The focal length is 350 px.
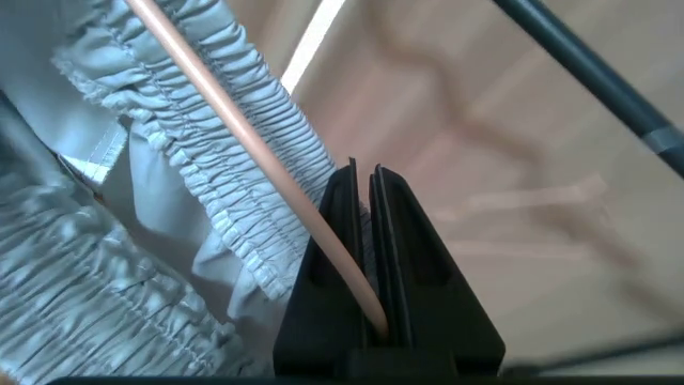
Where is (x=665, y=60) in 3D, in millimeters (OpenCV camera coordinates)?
(389, -157, 409)

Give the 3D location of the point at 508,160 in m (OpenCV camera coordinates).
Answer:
(0.276, -0.052, 0.564)

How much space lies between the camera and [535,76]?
1.536 feet

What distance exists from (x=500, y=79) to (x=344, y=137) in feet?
0.97

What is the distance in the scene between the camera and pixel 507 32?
462mm

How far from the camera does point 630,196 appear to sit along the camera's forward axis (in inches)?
20.21

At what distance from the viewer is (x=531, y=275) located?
684mm

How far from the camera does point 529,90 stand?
482mm

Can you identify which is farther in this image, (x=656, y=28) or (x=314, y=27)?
(x=314, y=27)

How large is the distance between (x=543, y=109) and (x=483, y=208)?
208 mm

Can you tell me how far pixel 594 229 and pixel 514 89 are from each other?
0.28 metres

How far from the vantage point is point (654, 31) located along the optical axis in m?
0.39

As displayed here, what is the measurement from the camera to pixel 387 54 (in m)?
0.55

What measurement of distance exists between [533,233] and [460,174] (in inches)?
6.86

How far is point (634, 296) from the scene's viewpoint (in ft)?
2.03

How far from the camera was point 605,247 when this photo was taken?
0.58 meters

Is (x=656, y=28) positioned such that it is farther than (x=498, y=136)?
No

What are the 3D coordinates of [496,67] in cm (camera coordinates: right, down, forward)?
(22.3, -17.6, 48.9)

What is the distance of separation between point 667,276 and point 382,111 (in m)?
0.55

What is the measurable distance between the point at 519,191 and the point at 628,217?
15.8 centimetres
